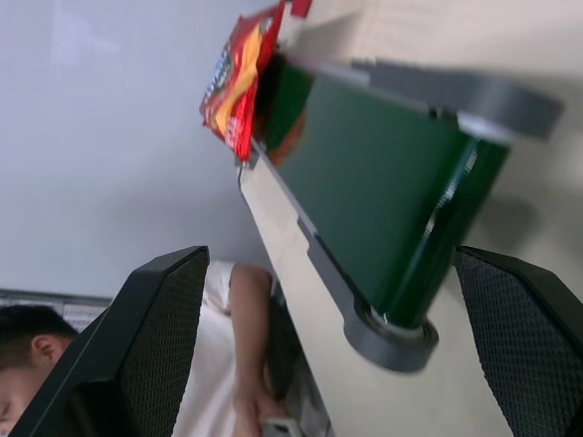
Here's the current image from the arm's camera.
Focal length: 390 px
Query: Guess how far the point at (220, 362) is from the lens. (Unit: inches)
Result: 30.3 in
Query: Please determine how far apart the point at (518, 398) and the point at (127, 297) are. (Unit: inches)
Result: 3.0 in
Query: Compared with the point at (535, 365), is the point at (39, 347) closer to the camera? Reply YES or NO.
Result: NO
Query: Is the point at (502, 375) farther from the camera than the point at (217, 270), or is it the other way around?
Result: the point at (217, 270)
